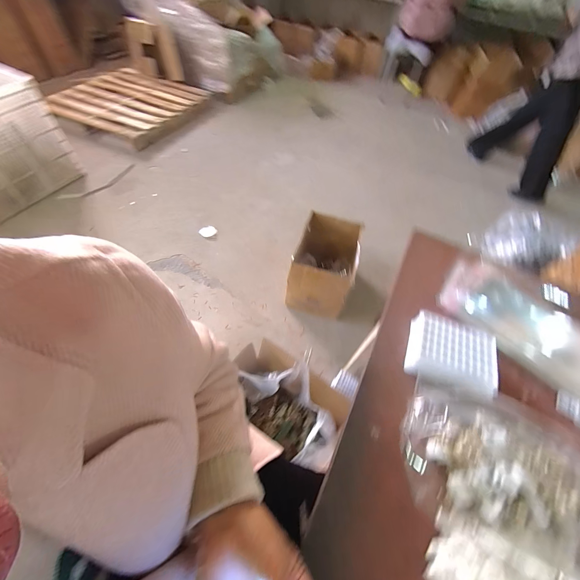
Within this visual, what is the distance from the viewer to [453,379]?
40.2 cm

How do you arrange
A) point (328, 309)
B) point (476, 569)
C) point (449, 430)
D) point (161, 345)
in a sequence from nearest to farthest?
point (161, 345) → point (476, 569) → point (449, 430) → point (328, 309)

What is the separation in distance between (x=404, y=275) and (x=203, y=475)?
0.52m

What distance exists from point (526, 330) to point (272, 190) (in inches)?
65.37

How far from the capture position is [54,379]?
170mm

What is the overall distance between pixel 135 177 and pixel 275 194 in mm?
992

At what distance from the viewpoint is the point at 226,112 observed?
7.999ft

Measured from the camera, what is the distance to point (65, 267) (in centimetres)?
18.0

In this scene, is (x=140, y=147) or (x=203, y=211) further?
(x=140, y=147)

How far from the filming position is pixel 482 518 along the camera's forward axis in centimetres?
31.3

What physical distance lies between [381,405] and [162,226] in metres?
1.60

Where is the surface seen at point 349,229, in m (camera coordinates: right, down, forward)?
(0.294, -0.297, 1.308)

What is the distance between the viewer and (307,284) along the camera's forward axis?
1.17 metres

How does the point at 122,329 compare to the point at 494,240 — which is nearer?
the point at 122,329

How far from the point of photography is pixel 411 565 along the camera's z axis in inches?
12.57

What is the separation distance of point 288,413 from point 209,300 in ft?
2.18

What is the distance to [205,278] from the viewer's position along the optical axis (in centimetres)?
139.9

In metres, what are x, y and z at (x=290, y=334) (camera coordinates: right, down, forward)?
(0.003, 0.208, 1.247)

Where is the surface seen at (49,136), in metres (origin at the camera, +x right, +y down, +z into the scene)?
(-1.379, -0.879, 1.531)

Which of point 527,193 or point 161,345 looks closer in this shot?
point 161,345

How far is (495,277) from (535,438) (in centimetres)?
31.6

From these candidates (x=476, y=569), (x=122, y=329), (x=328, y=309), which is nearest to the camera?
(x=122, y=329)

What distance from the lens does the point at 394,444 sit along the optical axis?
37.9 centimetres
